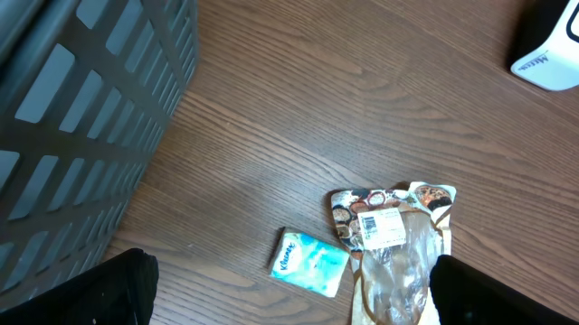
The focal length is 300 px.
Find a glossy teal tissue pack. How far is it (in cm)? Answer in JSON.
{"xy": [308, 262], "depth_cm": 30.9}
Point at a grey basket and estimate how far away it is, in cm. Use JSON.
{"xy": [99, 55], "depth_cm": 12.5}
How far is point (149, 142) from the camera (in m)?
0.28
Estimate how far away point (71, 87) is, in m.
0.12
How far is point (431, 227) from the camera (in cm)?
34.8
